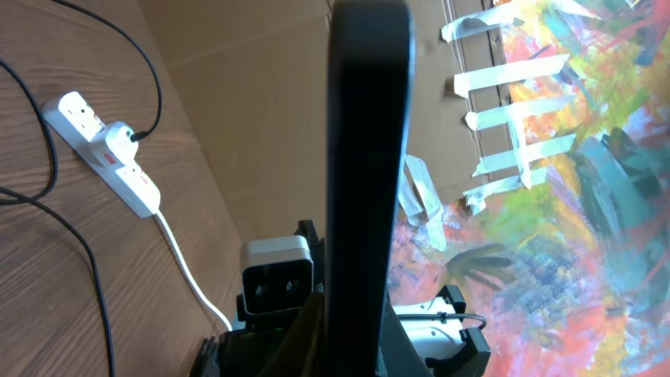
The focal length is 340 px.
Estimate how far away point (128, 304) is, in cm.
45.0
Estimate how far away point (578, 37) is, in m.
0.909
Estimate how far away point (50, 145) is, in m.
0.407
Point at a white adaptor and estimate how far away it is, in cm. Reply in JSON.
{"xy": [101, 142], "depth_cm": 44.0}
